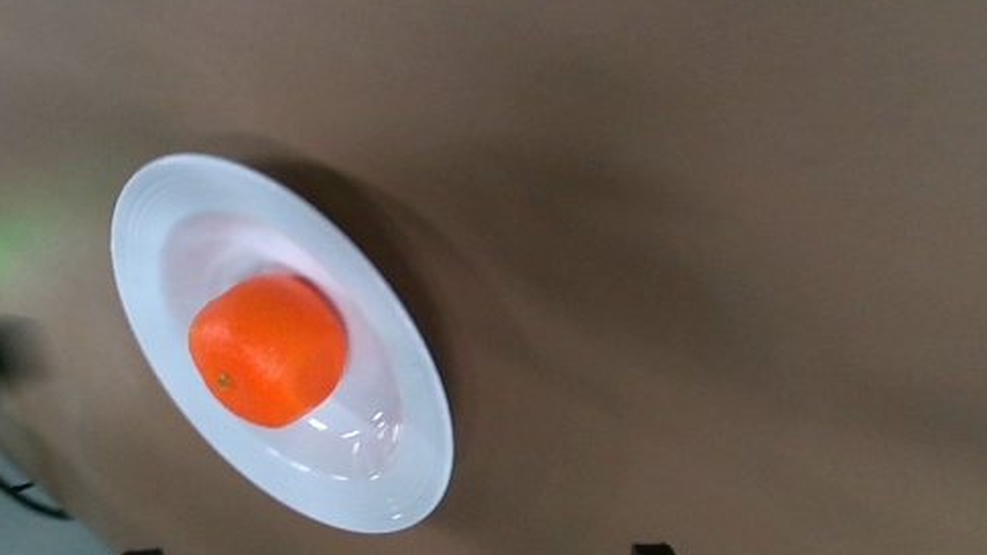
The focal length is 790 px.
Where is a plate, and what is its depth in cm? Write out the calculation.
Pixel: (202, 222)
Opposite edges: (141, 168), (422, 519)
Span in pixels = sqrt((422 - 141)^2 + (519 - 168)^2) = 450 px
Physical span: about 21.5 cm
Distance from the camera = focal length * physical span / span in pixels = 790 * 21.5 / 450 = 37.7 cm
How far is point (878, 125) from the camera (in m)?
0.220
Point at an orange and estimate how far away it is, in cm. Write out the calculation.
Pixel: (267, 344)
Opposite edges: (211, 392), (330, 303)
Span in pixels = sqrt((330 - 211)^2 + (392 - 303)^2) = 149 px
Physical span: about 7.3 cm
Distance from the camera = focal length * physical span / span in pixels = 790 * 7.3 / 149 = 38.7 cm
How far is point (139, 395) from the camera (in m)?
0.578
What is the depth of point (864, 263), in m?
0.241
